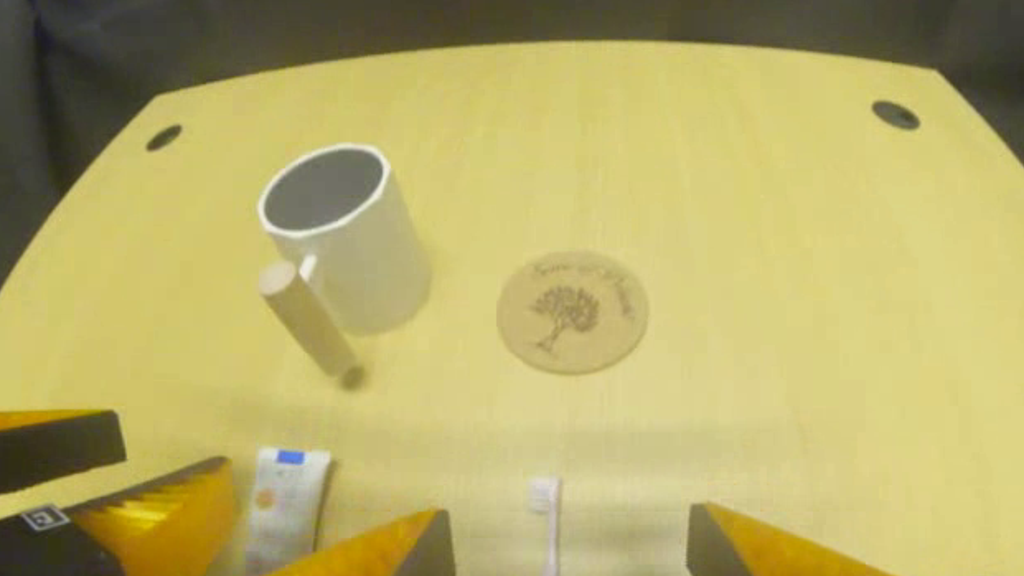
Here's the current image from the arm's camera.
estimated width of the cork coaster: 9 centimeters
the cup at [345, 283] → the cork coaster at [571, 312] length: 14 centimeters
